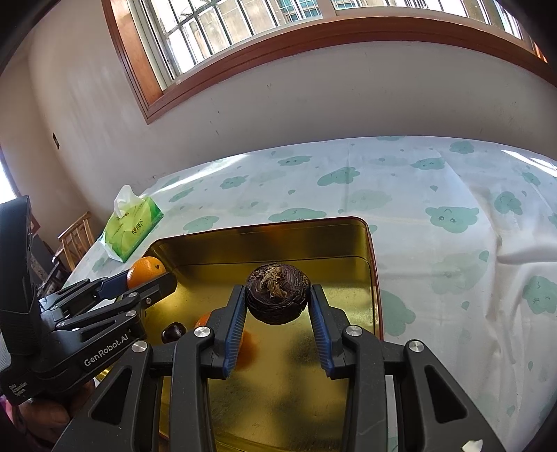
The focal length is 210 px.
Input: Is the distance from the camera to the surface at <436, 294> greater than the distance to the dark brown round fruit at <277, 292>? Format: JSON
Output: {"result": true}
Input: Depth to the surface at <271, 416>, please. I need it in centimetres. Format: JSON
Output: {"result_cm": 10.8}
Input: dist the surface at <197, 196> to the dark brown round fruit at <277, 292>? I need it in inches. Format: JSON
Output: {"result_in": 14.3}
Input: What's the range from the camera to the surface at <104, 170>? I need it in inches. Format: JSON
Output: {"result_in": 41.9}
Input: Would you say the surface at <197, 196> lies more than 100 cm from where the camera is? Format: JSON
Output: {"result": false}
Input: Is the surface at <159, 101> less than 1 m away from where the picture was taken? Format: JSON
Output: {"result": true}
